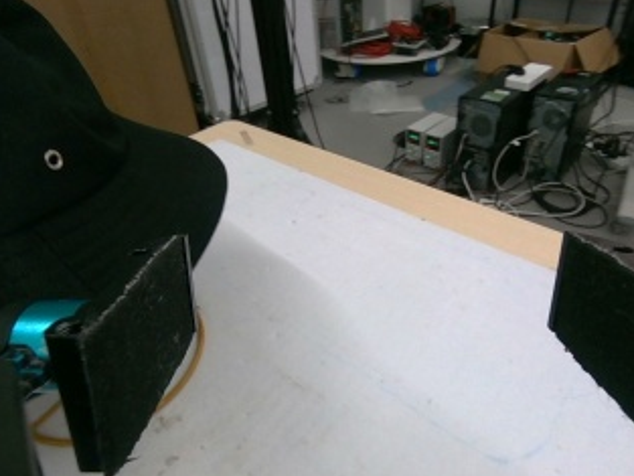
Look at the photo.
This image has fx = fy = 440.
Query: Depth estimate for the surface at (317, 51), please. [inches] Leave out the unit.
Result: 101.8
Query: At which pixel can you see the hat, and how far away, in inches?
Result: (9, 189), 7.8 inches
